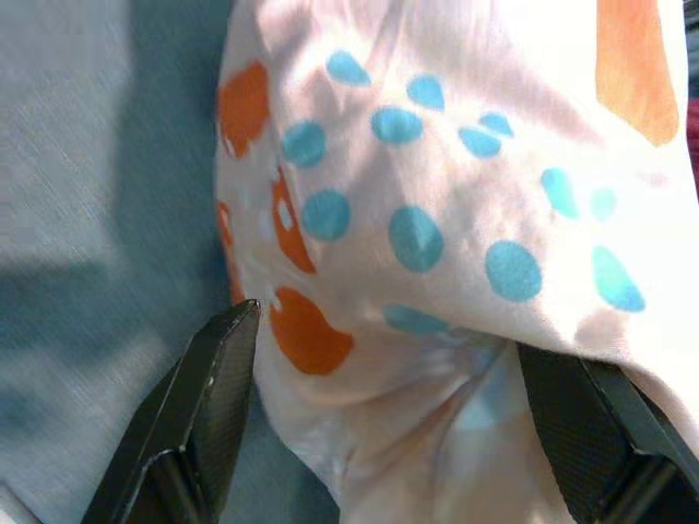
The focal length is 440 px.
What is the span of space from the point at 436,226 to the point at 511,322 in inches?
0.87

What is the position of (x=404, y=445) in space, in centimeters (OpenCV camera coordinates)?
(1.4, 5.0, 11.8)

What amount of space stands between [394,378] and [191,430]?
59 mm

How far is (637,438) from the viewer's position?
0.069 meters

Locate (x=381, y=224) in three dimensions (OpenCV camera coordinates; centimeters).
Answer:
(0.6, -0.7, 8.7)

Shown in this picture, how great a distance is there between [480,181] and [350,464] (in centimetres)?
8.6

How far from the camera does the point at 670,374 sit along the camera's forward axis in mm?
81

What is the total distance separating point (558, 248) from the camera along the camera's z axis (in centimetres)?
7.8

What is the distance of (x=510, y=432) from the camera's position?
10.2 centimetres

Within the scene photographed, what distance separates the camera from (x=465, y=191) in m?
0.082

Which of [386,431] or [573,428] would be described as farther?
[386,431]

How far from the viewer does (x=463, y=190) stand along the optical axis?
82 millimetres

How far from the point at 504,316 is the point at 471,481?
0.165ft

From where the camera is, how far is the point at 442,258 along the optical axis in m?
0.080

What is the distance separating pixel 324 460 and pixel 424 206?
0.272ft

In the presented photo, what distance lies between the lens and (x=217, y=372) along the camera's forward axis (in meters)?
0.082

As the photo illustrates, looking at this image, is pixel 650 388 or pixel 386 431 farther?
pixel 386 431

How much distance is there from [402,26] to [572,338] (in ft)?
0.266

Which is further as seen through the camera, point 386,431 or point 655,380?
point 386,431

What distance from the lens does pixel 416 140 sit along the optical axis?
88mm

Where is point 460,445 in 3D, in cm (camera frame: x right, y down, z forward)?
(2.7, 4.6, 11.0)
